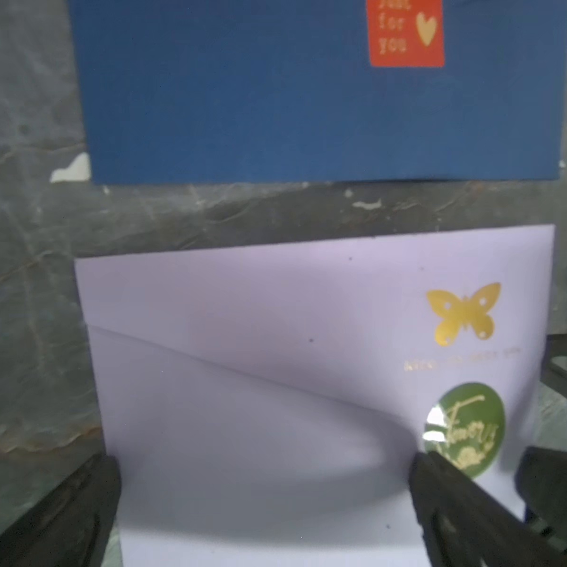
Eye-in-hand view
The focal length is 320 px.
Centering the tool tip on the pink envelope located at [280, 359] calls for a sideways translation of 0.6 centimetres right.
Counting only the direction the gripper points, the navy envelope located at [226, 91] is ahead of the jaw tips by 4.5 centimetres.
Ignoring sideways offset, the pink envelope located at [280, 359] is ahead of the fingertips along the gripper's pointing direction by 2.5 centimetres.
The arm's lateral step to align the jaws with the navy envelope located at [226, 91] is 1.1 centimetres left.
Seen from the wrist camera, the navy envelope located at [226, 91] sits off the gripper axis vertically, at 9.3 centimetres up.
